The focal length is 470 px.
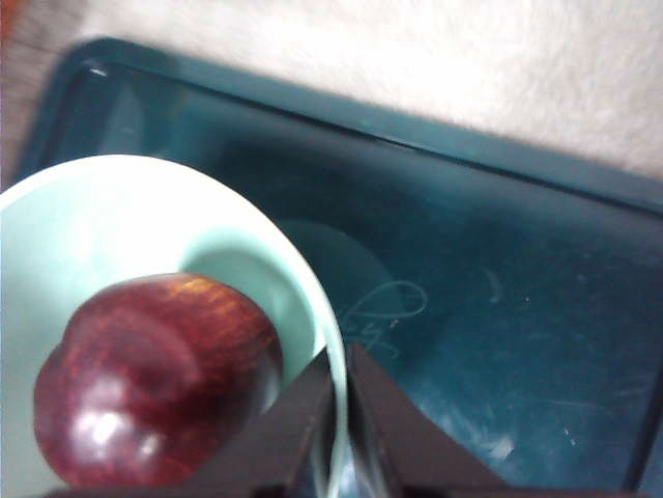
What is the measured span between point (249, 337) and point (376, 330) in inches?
2.08

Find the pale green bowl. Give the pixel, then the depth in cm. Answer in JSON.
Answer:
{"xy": [125, 208], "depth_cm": 13.1}

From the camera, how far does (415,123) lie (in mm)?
165

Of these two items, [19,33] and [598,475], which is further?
[19,33]

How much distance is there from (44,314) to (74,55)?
11.6cm

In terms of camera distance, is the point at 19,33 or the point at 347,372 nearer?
the point at 347,372

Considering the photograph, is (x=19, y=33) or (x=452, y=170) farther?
(x=19, y=33)

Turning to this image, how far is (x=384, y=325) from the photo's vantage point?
0.164 meters

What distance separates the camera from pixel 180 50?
193 mm

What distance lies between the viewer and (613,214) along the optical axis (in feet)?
0.495

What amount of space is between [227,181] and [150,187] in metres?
0.058

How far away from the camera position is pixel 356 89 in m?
0.176

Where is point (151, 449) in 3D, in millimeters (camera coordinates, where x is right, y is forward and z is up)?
(-42, 104, -45)

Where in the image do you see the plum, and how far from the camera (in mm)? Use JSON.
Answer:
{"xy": [156, 385], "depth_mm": 106}

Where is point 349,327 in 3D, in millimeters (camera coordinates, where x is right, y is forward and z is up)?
(3, 166, -28)

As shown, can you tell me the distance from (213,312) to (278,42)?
11.6 centimetres

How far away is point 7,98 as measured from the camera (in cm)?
21.0

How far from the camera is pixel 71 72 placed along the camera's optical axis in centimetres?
19.7

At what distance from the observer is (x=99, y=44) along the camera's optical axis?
19.5cm
